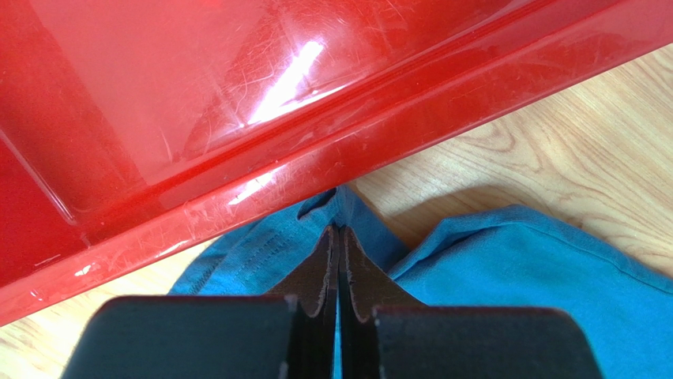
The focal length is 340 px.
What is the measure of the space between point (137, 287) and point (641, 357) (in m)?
0.301

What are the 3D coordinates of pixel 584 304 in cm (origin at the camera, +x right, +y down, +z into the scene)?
(13.1, 6.0, 18.2)

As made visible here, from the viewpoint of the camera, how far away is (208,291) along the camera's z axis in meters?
0.191

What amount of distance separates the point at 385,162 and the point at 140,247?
8.1 centimetres

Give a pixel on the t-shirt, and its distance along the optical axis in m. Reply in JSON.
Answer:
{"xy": [538, 269], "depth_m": 0.172}

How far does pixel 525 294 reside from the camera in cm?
17.7

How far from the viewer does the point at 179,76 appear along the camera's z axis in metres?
0.164

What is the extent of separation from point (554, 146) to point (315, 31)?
124 mm

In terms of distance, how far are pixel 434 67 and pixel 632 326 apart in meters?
0.178

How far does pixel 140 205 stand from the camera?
185 millimetres

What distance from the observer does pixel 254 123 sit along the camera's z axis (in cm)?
16.8

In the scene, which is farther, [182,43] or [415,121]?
[182,43]

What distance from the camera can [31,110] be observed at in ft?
0.578

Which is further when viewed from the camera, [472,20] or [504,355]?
[472,20]

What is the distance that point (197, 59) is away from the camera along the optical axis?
0.161 metres

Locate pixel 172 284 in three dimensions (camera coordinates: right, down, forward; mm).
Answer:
(-105, 57, 210)

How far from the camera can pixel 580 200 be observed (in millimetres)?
168

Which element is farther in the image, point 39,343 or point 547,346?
point 39,343
